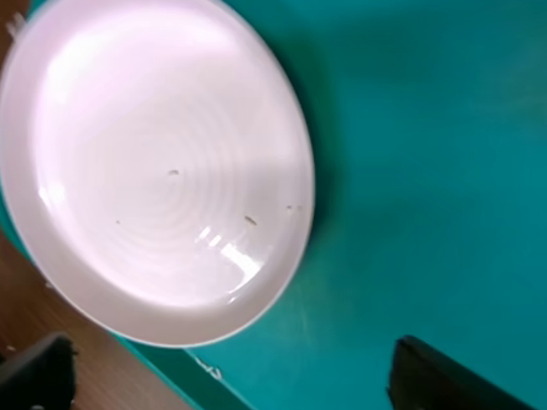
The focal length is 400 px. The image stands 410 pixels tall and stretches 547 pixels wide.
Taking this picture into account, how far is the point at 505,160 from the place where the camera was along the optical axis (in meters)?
0.166

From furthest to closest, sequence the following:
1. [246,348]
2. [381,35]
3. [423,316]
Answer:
[246,348] > [423,316] > [381,35]

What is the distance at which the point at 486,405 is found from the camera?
65mm

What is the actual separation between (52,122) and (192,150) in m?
0.091

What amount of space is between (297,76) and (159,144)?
0.259 ft

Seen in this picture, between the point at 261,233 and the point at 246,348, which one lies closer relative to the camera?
the point at 261,233

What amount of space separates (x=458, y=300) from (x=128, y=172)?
17.5 cm

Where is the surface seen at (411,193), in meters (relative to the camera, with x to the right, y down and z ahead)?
(0.058, -0.005, 0.179)

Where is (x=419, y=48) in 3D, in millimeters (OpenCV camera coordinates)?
(57, -62, 165)

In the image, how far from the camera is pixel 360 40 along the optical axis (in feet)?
0.559

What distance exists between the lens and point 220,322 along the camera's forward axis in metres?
0.205

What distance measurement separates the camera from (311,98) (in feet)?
0.594

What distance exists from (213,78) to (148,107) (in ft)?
0.136

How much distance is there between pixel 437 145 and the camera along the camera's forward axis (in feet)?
0.564

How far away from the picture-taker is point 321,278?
0.200 metres

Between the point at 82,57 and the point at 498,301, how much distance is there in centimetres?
22.9

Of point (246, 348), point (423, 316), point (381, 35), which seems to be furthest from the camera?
point (246, 348)

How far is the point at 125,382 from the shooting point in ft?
0.868

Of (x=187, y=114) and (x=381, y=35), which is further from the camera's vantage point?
(x=187, y=114)

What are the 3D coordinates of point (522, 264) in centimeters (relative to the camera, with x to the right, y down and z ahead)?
(10.1, 2.4, 17.4)

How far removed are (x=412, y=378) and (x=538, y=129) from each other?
0.121 m

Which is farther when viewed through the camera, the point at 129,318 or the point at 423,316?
the point at 129,318

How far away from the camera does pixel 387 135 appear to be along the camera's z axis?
176 mm
